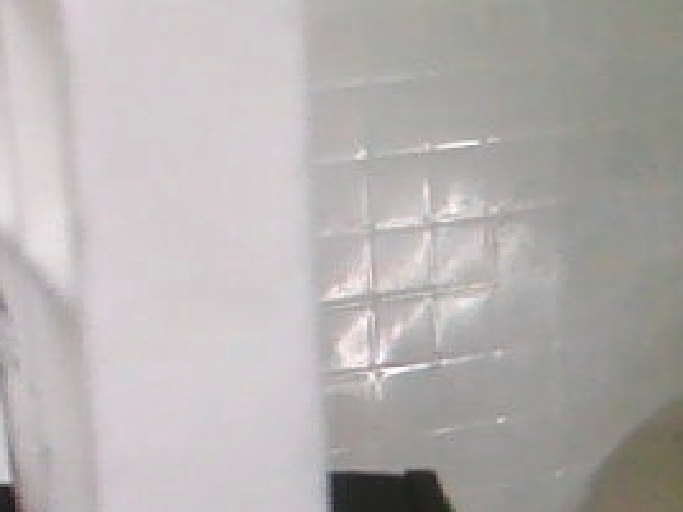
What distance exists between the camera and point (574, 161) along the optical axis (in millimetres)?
351

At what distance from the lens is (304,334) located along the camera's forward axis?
2.87 inches

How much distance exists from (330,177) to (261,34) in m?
0.252

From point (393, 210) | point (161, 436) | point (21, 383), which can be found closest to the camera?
point (161, 436)

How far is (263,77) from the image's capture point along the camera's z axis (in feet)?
0.234

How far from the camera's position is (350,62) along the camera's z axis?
0.324 m

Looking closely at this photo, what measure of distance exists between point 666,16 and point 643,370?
9.7 cm

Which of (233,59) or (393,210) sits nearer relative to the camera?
(233,59)

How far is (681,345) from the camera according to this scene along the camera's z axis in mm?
369

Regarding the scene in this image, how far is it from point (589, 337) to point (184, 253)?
0.979ft

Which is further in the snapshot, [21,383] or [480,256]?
[480,256]

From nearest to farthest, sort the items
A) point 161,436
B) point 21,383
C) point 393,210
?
point 161,436 → point 21,383 → point 393,210

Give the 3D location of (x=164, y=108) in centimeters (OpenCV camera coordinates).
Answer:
(-1.0, -0.8, 7.0)

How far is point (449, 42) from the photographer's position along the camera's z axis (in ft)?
1.102

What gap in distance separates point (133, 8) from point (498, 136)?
27.9 cm

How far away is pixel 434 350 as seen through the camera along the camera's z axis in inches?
13.44

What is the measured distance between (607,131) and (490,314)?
0.059m

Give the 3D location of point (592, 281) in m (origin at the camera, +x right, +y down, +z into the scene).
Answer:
(0.067, 0.007, 0.357)

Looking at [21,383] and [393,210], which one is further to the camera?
[393,210]

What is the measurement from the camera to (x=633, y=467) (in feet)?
1.193

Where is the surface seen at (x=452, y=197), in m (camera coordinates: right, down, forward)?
(0.029, -0.016, 0.340)

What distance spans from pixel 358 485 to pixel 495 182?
0.824 ft

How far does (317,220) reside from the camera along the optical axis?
323 millimetres
